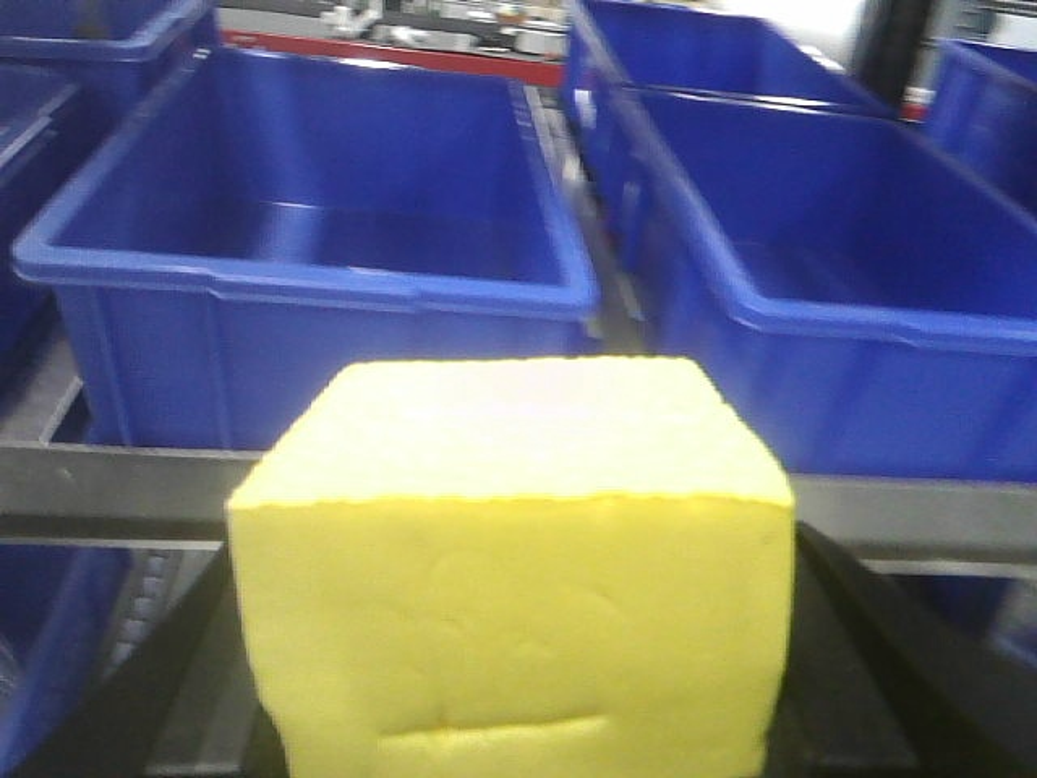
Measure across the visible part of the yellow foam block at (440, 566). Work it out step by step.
Real span ≈ 5.8 cm
Opposite edges: (234, 566), (794, 566)
Span in pixels = 794 − 234 = 560 px
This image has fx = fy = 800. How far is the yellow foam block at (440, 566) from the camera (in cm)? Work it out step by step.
Depth = focal length × real span / span in pixels = 800 × 5.8 / 560 = 8.3 cm
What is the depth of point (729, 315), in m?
0.568
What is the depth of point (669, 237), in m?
0.698
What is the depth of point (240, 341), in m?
0.520
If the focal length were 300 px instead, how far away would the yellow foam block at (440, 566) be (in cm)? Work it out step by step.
Depth = focal length × real span / span in pixels = 300 × 5.8 / 560 = 3.1 cm
